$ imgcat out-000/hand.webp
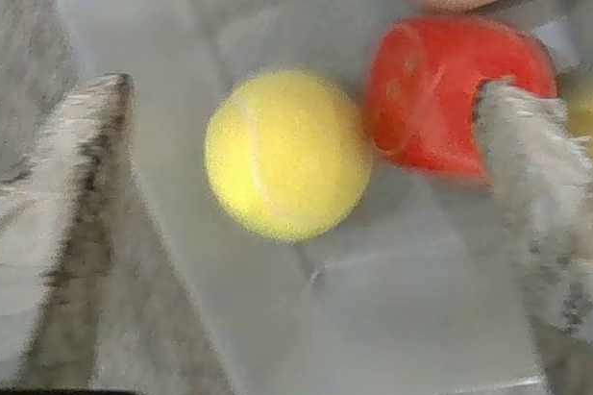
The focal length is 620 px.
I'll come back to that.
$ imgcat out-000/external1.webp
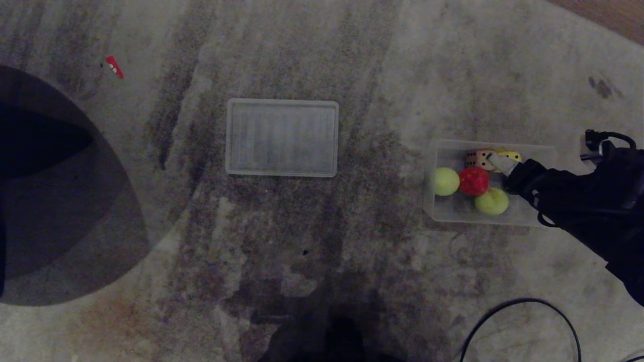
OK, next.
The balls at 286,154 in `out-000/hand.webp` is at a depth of 0.226 m.
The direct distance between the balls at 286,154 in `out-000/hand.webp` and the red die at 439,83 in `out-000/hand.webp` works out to 0.059 m.
